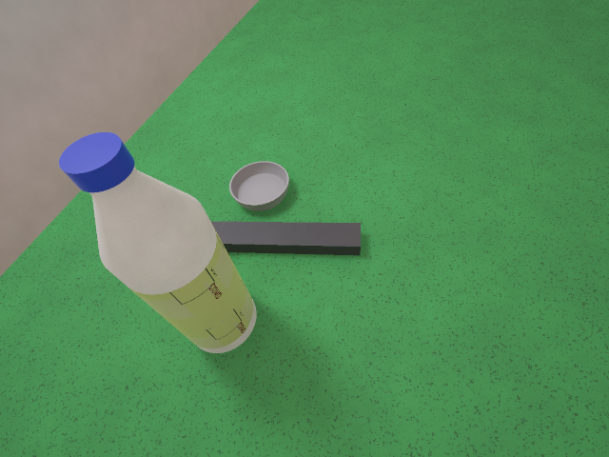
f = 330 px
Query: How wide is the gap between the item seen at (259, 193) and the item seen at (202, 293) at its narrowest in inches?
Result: 3.8 inches
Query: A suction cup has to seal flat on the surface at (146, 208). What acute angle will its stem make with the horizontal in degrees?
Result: 26°
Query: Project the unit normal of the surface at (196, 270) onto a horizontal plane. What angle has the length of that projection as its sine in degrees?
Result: 90°
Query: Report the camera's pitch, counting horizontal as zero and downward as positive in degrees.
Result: 53°
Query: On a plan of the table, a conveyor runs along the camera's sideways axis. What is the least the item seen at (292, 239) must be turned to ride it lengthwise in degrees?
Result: 5°
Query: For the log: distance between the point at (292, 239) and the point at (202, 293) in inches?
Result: 5.9 inches
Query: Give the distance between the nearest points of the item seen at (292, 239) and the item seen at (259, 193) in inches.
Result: 0.9 inches
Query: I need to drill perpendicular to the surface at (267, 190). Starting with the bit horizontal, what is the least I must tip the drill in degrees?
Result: 90°
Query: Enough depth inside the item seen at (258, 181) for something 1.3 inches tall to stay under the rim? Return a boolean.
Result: false
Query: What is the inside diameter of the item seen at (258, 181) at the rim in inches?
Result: 2.8 inches
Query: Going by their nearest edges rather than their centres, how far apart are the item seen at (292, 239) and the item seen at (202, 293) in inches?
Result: 1.7 inches
